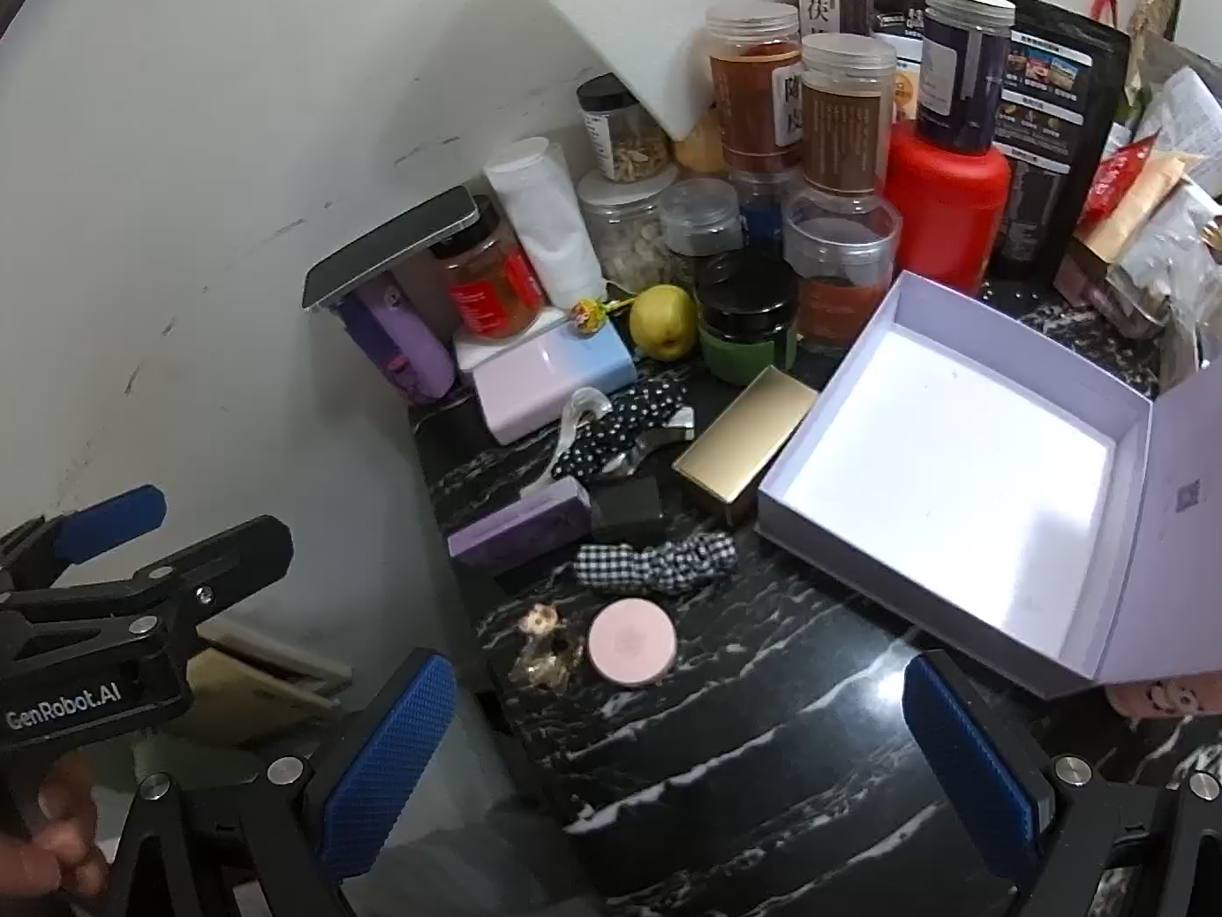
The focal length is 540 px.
Taking the gold case at (747, 440) as reference, the open box at (955, 454) appears on the right side in the photo.
The side of the image the open box at (955, 454) must move toward to reach the purple stick at (518, 528) is the left.
To reach the open box at (955, 454), the little charms at (539, 647) would have to move horizontally in the image, toward the right.
Horizontal move in the image needed to bring the open box at (955, 454) to the pink tin at (630, 643): left.
Vertical direction of the gold case at (747, 440) from the pink tin at (630, 643) in the frame: up
